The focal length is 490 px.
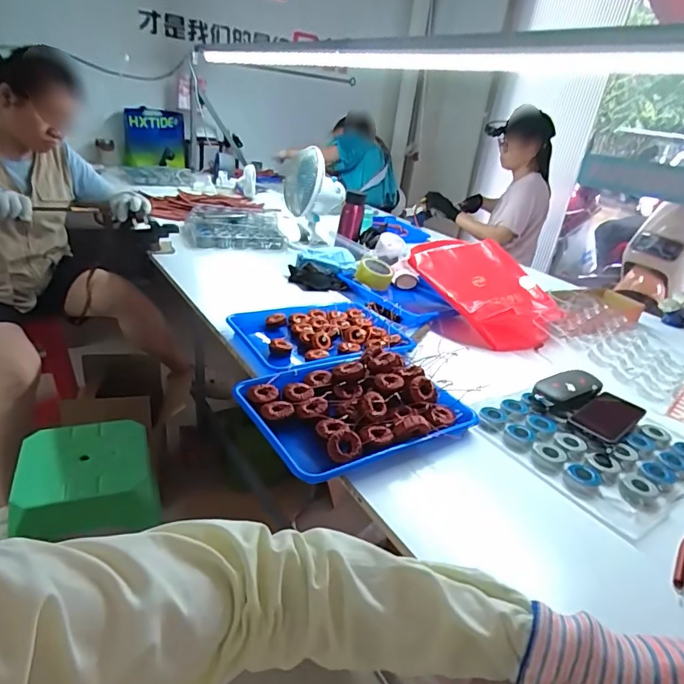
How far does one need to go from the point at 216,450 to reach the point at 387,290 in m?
0.796

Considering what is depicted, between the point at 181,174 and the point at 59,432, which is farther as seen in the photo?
the point at 181,174

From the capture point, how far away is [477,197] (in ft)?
7.447

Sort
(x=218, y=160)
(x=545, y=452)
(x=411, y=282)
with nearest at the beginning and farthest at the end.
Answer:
(x=545, y=452), (x=411, y=282), (x=218, y=160)

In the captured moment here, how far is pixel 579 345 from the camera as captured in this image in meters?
1.028

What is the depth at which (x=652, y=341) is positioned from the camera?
110.5 centimetres

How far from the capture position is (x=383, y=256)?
1.417m

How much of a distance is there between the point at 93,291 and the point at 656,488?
1.507 metres

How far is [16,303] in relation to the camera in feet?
4.704

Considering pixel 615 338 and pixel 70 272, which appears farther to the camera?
pixel 70 272

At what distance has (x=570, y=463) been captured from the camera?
71.6cm

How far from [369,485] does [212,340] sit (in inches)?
42.94

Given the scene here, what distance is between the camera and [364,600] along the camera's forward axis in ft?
1.044

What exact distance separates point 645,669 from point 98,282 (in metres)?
1.582

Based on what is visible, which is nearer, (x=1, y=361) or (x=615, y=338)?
(x=615, y=338)

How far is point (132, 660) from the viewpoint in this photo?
244 mm

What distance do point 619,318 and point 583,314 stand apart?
0.118m

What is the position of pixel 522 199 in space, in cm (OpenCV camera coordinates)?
(70.6, -55.6, 190.4)

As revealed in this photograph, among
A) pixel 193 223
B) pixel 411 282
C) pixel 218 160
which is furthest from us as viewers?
pixel 218 160

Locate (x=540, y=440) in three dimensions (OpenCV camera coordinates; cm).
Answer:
(31.1, 15.5, 76.4)

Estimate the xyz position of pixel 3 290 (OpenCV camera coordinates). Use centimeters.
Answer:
(-96.5, -14.8, 139.2)

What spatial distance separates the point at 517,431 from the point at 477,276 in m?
0.534

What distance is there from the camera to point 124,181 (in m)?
2.399
